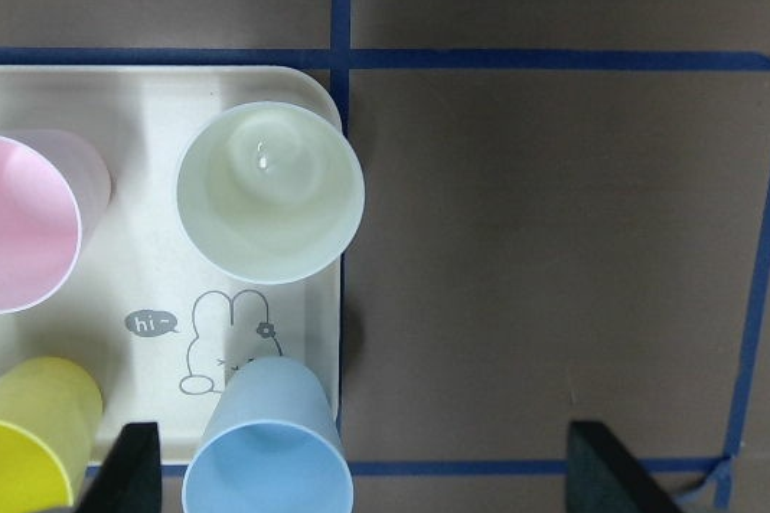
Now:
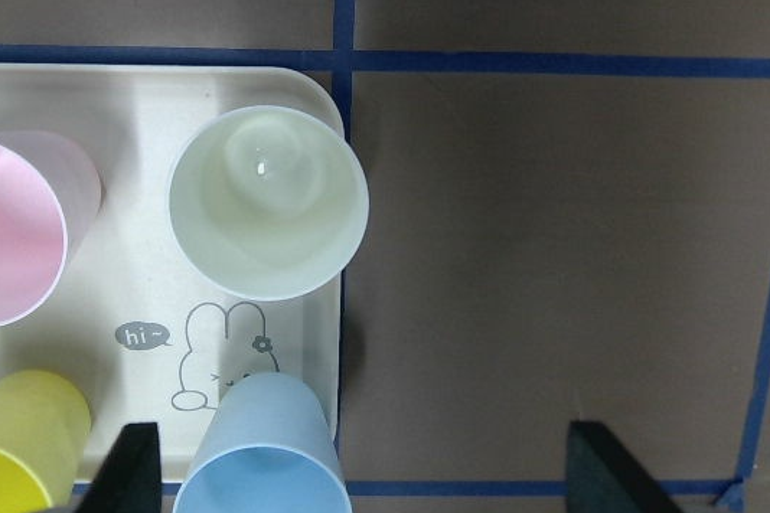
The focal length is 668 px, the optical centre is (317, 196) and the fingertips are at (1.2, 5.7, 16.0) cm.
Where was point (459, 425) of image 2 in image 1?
[457, 407]
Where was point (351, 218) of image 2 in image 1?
[348, 207]
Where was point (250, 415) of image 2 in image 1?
[255, 396]
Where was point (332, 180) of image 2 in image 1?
[330, 173]
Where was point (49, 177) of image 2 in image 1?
[63, 172]
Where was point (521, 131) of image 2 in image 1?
[512, 125]
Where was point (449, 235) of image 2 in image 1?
[443, 225]
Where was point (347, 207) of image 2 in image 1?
[344, 197]
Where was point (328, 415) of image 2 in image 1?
[329, 397]
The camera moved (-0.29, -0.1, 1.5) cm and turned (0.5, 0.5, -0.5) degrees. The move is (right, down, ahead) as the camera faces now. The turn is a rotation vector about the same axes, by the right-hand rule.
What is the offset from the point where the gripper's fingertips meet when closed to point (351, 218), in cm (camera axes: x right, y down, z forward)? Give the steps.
Same point in image 1: (348, 207)
Lens distortion: small
Without the rotation = (348, 207) rotated by (-0.5, -0.5, 0.5) degrees = (342, 213)
Shift in x = 342 - 351 = -9 px, too small to triangulate
Estimated depth ~ 27.6 cm
Right of the camera = (x - centre x) * depth / focal length = (351 - 317) * 27.6 / 668 = 1.4 cm
Down from the camera = (y - centre y) * depth / focal length = (218 - 196) * 27.6 / 668 = 0.9 cm
Offset = (right, down, depth) - fingertips = (1.4, 0.9, 27.6) - (1.2, 5.7, 16.0) = (0.2, -4.8, 11.6) cm
Between the fingers? no
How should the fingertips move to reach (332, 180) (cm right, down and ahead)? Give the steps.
Same point in image 1: (330, 173)
Lens distortion: small
Without the rotation = (330, 173) rotated by (-0.5, -0.5, 0.5) degrees = (324, 179)
Shift in x = 324 - 332 = -8 px, too small to triangulate
Estimated depth ~ 33.3 cm
Right of the camera = (x - centre x) * depth / focal length = (332 - 317) * 33.3 / 668 = 0.7 cm
Down from the camera = (y - centre y) * depth / focal length = (180 - 196) * 33.3 / 668 = -0.8 cm
Offset = (right, down, depth) - fingertips = (0.7, -0.8, 33.3) - (1.2, 5.7, 16.0) = (-0.5, -6.5, 17.3) cm
Between the fingers? no
